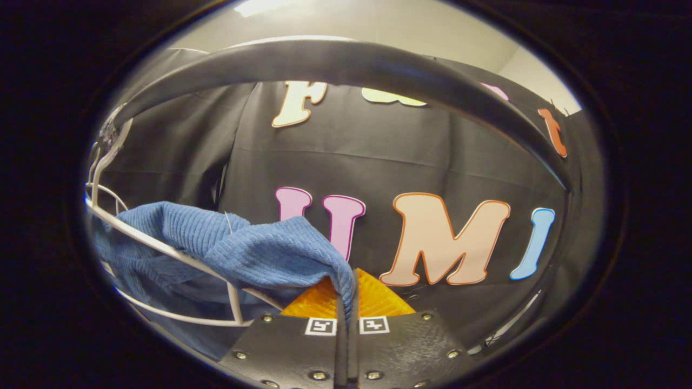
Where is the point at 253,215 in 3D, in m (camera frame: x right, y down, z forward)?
(-0.342, 0.067, 0.561)

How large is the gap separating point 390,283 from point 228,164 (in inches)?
31.68

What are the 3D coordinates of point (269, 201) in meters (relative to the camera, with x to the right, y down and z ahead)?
(-0.263, 0.011, 0.543)

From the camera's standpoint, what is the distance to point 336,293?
0.311 feet

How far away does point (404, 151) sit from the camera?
0.425 meters

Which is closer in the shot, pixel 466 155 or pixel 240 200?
pixel 466 155

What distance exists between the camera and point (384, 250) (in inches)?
16.74

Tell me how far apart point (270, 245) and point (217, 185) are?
0.721 meters

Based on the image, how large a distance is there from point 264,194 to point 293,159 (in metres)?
0.173

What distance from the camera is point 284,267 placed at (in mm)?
106

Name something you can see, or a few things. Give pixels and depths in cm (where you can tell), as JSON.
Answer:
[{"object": "garment", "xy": [243, 252], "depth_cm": 9.5}, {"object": "hanger", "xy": [157, 247]}, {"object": "rail", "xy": [351, 59]}]

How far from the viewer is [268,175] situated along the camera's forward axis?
549mm

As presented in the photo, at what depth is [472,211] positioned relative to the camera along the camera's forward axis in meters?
0.364

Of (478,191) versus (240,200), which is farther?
(240,200)

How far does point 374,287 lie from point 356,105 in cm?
56.2

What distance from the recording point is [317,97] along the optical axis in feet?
1.735

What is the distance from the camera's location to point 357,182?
450 mm

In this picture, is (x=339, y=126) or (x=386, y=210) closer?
(x=386, y=210)
